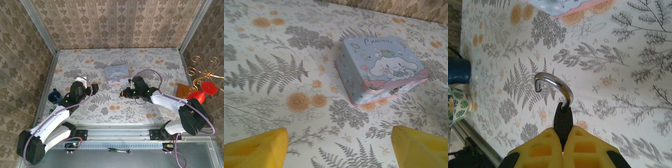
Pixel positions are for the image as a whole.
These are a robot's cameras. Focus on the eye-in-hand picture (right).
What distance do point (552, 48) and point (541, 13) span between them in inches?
2.70

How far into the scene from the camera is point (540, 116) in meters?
0.235

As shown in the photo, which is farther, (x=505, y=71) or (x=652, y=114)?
(x=505, y=71)

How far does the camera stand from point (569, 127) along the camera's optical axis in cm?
8.9

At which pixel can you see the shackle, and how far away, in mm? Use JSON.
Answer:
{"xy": [554, 82], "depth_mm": 89}

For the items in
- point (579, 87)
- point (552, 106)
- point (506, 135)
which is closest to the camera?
point (579, 87)

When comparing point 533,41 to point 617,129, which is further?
point 533,41

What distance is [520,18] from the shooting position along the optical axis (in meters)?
0.269

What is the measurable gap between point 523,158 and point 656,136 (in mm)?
133

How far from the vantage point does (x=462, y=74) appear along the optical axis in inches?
16.34

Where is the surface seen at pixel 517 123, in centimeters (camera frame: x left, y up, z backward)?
(8.8, -7.9, -27.7)

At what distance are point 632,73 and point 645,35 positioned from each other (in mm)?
40

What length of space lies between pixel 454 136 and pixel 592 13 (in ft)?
2.239

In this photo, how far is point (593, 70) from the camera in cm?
17.3

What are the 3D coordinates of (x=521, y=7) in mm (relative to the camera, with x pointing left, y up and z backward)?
(78, 151, -267)

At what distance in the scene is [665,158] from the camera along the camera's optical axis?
128 millimetres

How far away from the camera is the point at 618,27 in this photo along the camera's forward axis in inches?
6.06

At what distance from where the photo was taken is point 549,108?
0.220 meters

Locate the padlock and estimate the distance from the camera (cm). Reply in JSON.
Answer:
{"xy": [562, 120], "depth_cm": 9.3}
